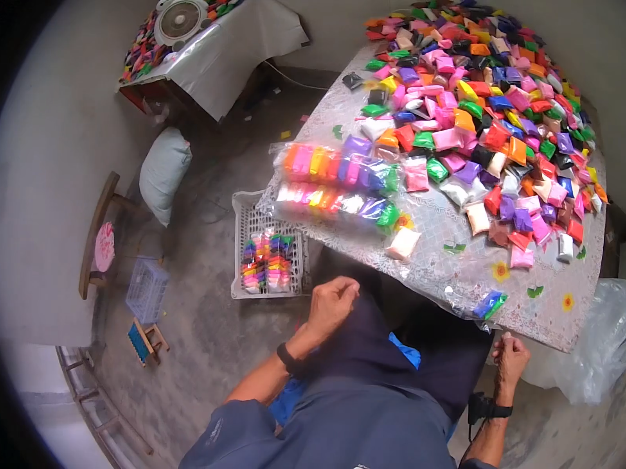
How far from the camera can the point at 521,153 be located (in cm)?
35.4

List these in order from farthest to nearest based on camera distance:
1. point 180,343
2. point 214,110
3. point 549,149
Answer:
1. point 180,343
2. point 214,110
3. point 549,149

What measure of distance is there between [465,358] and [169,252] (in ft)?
5.527

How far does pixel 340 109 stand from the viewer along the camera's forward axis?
23.16 inches

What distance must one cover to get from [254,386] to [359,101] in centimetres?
70.3

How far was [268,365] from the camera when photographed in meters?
0.387

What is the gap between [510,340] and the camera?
33.5 cm

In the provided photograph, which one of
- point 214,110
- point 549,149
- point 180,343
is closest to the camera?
point 549,149

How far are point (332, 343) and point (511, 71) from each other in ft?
2.709

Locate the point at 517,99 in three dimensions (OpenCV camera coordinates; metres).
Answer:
(0.479, -0.340, 0.357)

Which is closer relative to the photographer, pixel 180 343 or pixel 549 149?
pixel 549 149

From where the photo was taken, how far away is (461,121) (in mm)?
393

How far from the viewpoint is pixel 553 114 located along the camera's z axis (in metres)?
0.306

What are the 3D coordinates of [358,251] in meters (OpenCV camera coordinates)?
(0.095, 0.036, 0.494)

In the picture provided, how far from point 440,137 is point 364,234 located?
269mm

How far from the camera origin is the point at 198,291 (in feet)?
4.098

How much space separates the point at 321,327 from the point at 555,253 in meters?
0.560

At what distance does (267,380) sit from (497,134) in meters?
0.672

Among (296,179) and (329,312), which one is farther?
(296,179)

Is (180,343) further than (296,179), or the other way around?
(180,343)

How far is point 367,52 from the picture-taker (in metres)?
0.610

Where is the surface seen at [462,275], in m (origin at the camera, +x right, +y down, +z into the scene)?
(0.300, 0.084, 0.418)

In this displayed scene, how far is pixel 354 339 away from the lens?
1.598ft
